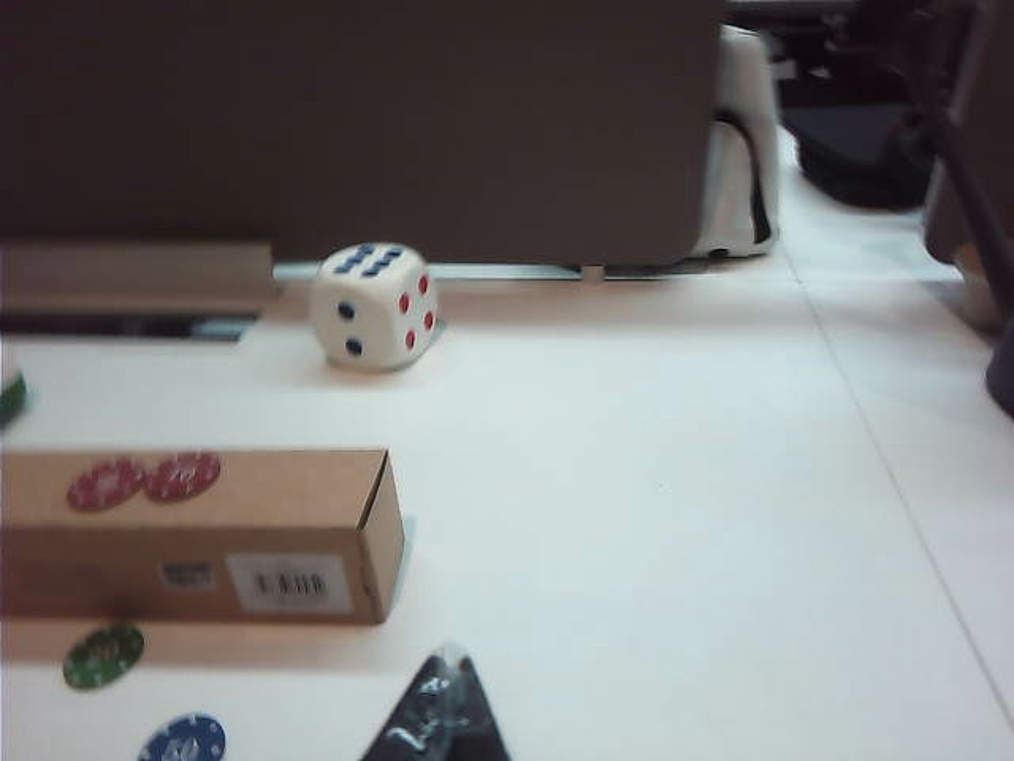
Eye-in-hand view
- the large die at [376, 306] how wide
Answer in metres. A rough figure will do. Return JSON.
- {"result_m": 0.11}
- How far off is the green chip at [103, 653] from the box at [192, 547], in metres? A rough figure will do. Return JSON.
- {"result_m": 0.08}
